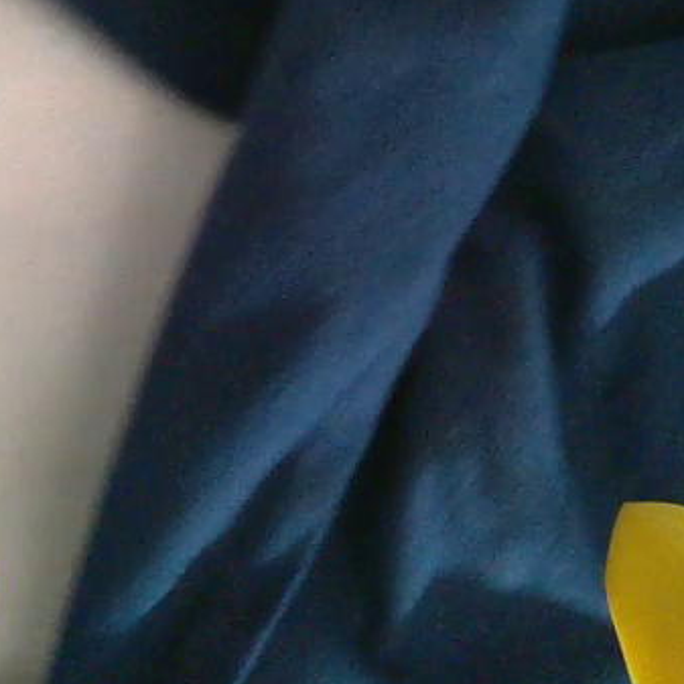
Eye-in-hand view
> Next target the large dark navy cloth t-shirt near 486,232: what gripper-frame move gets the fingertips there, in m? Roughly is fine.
right 0.04 meters, up 0.00 meters and forward 0.09 meters
